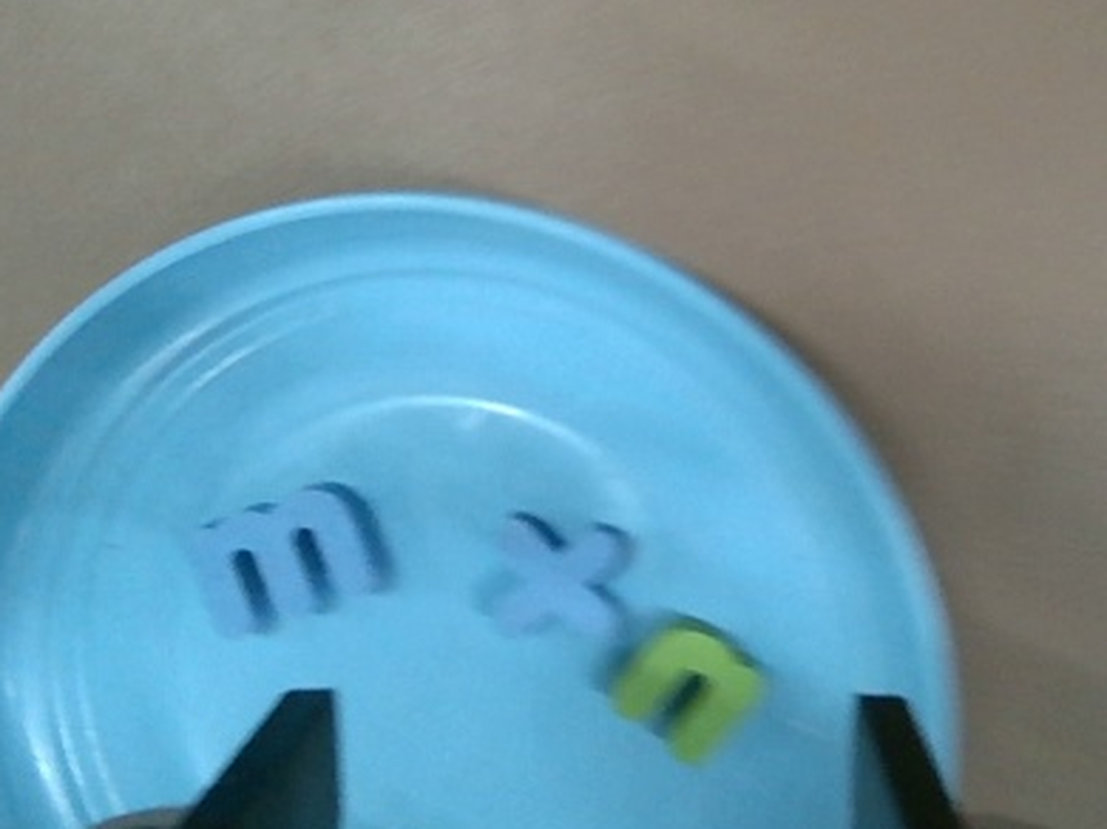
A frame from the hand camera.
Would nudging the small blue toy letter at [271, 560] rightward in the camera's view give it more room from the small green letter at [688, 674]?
No
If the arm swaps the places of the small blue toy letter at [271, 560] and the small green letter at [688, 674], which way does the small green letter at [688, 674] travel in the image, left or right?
Left
